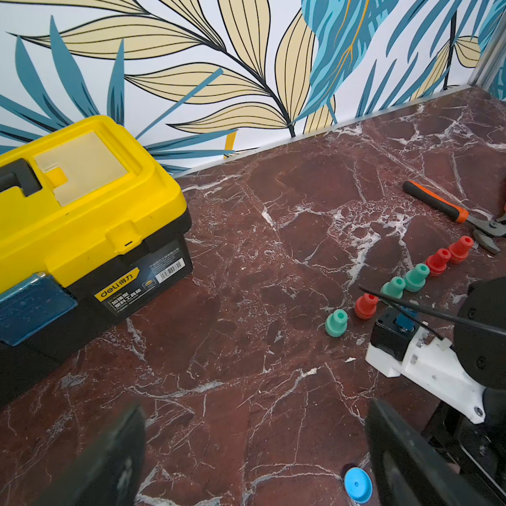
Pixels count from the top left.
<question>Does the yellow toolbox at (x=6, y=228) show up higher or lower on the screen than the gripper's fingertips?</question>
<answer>higher</answer>
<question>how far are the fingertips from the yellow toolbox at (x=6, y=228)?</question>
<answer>0.283 m</answer>
